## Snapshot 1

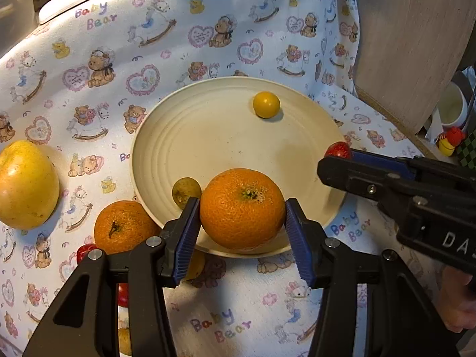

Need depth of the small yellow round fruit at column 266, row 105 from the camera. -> About 21.2 centimetres.
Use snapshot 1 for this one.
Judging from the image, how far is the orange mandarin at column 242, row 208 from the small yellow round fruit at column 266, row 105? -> About 13.8 centimetres.
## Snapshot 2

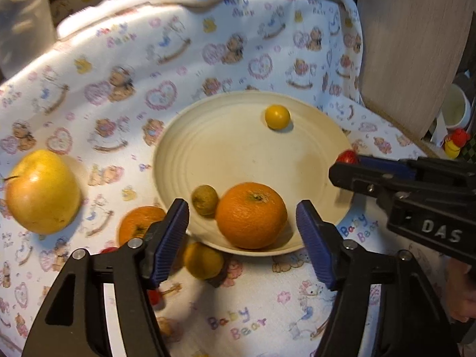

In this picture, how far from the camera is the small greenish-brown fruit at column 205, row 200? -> About 15.5 centimetres.
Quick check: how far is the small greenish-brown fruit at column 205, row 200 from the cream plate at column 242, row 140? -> About 9.2 centimetres.
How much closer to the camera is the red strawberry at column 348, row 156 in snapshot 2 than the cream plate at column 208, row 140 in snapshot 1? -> 5.9 centimetres.
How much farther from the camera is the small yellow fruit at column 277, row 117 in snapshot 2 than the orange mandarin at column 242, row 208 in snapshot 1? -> 12.7 centimetres.
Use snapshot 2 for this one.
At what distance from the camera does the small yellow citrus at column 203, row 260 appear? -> About 12.4 centimetres.
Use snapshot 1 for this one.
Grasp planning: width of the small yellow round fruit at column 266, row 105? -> About 3.0 centimetres.
